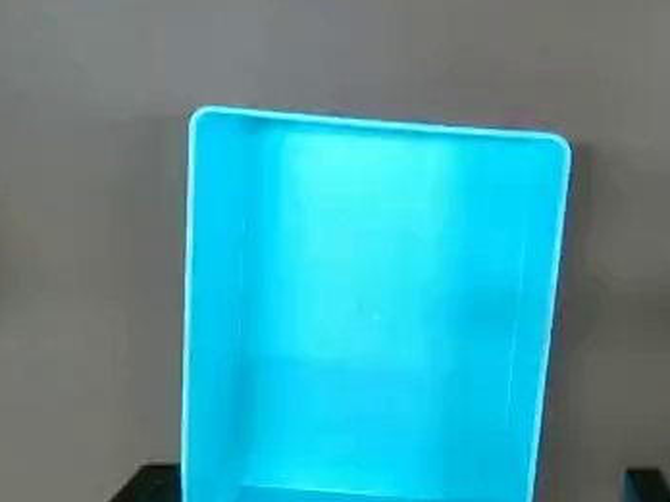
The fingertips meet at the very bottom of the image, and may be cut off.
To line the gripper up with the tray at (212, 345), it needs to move 7in to the left.
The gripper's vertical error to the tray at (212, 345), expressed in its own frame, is 3in down.
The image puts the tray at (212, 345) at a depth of 21in.
